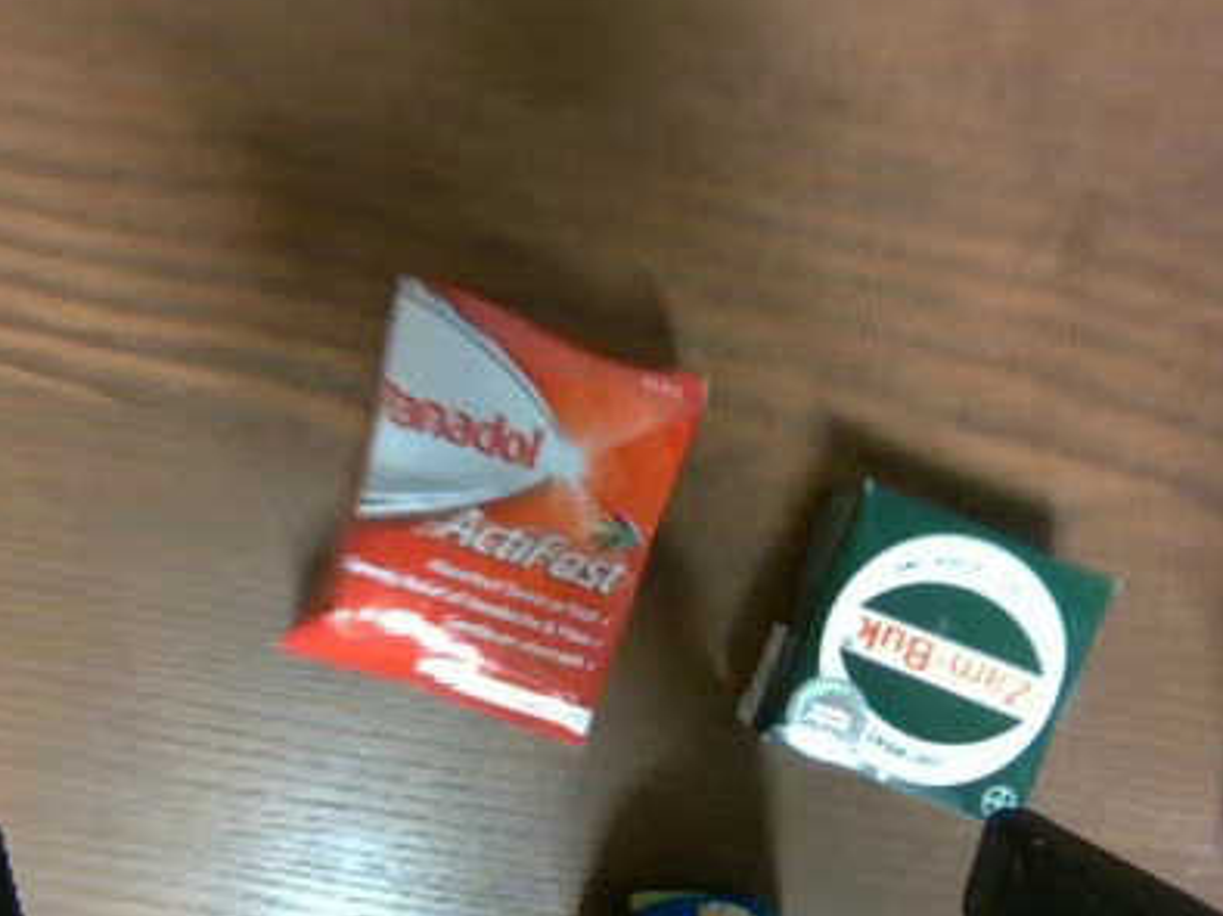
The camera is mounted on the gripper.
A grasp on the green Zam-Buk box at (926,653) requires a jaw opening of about 0.064 meters.
